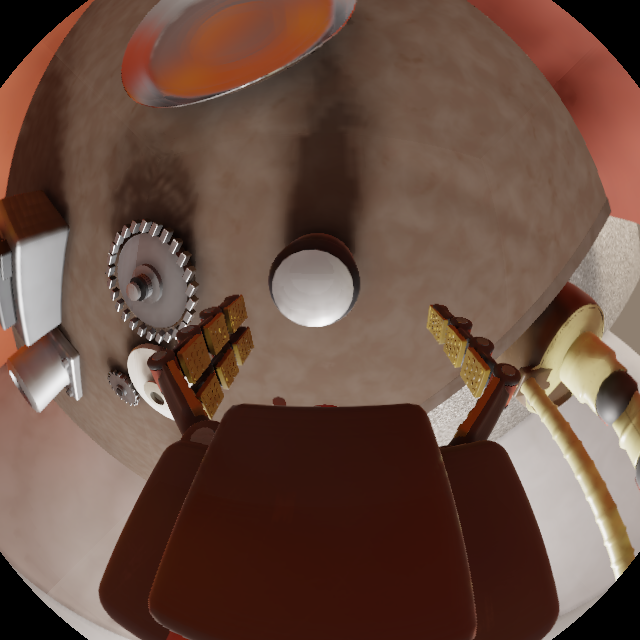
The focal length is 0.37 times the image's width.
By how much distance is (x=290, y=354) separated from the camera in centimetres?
35.3

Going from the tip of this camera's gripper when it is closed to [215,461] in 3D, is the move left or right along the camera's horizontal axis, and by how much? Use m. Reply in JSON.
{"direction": "left", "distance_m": 0.025}

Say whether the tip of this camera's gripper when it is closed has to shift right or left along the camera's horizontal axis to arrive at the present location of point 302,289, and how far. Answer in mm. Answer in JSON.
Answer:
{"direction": "left", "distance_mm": 28}

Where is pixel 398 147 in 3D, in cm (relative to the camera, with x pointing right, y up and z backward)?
(9.2, 20.3, -21.8)

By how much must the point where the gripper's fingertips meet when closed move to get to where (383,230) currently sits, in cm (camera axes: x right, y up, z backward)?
(6.4, 10.7, -9.8)

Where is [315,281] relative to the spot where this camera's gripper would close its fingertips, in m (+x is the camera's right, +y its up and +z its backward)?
(-0.017, 0.033, -0.043)

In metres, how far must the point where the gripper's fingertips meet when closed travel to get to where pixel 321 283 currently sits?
0.055

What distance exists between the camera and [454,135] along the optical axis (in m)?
0.200

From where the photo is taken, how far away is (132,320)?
1.005 feet

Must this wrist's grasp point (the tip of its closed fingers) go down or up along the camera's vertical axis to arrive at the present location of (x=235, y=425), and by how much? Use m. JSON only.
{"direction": "down", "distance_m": 0.016}

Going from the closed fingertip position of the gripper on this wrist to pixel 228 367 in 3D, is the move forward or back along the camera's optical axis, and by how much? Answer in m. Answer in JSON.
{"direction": "back", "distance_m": 0.031}

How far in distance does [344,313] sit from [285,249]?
0.280 feet

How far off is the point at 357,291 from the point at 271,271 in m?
0.086

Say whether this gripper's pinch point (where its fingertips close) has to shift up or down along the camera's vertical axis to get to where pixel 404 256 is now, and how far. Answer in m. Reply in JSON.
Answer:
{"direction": "up", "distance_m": 0.078}

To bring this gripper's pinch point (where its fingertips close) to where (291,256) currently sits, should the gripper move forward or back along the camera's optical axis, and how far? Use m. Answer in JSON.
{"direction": "forward", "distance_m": 0.036}

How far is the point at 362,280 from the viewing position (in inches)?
11.65

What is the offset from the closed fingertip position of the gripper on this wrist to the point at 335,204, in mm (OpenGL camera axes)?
(6, 134, -88)

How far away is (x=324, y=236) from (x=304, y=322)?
0.301 ft

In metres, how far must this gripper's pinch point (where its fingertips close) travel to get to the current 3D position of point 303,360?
0.201

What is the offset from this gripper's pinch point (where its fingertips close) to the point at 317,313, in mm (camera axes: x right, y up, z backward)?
(-15, 5, -57)
